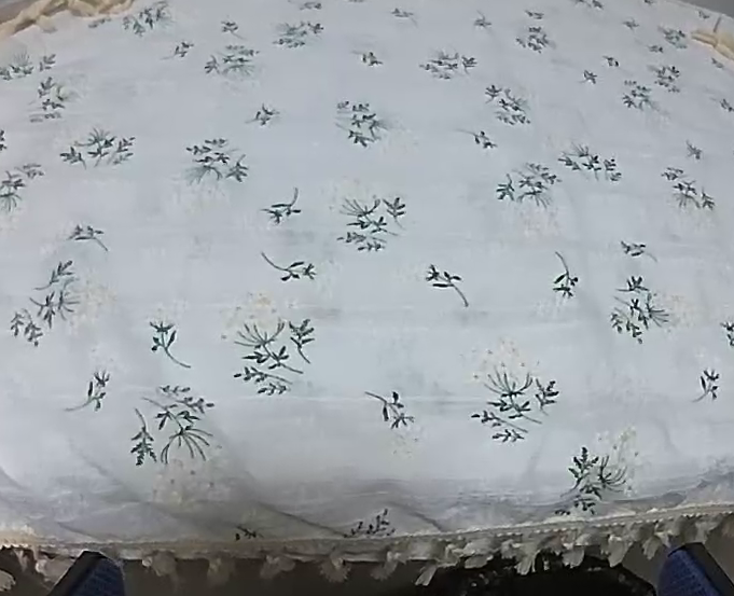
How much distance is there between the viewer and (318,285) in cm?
33.9

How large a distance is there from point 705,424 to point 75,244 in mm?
350

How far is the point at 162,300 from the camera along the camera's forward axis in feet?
1.06

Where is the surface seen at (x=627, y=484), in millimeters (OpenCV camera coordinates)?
(127, 88, 296)

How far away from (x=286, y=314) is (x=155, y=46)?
26.8cm

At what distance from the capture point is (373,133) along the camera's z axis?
1.375 feet

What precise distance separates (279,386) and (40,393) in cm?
11.5

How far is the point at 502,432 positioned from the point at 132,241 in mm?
216

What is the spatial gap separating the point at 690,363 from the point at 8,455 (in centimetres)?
35.2

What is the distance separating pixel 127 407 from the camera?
0.28 metres

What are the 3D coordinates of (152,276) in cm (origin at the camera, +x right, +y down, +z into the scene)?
(-11.0, -1.3, 33.1)

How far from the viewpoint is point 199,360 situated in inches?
11.97

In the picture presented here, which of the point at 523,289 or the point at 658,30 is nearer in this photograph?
the point at 523,289

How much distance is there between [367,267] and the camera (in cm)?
34.9

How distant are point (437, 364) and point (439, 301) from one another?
3.9cm

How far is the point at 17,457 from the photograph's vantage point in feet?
0.86

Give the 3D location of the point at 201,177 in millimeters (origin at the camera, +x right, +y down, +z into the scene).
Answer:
(-97, -72, 377)

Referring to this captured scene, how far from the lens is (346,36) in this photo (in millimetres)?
491

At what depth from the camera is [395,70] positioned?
467mm

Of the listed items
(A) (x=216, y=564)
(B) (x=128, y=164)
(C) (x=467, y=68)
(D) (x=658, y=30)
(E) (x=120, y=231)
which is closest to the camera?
(A) (x=216, y=564)

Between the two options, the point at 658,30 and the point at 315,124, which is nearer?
the point at 315,124

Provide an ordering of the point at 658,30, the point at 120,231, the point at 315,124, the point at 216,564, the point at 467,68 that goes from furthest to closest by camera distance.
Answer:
1. the point at 658,30
2. the point at 467,68
3. the point at 315,124
4. the point at 120,231
5. the point at 216,564

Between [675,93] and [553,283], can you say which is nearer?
[553,283]
